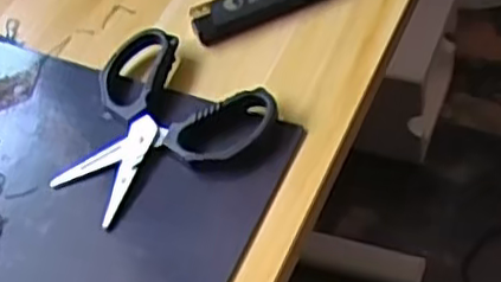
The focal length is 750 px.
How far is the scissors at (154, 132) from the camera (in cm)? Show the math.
Opposite edges: (151, 29), (57, 189)
Real size across the view ≈ 8.3 cm
Apparent size = sqrt((151 - 57)^2 + (189 - 29)^2) = 186 px
Distance from the camera = focal length * real size / apparent size = 750 * 8.3 / 186 = 33.5 cm
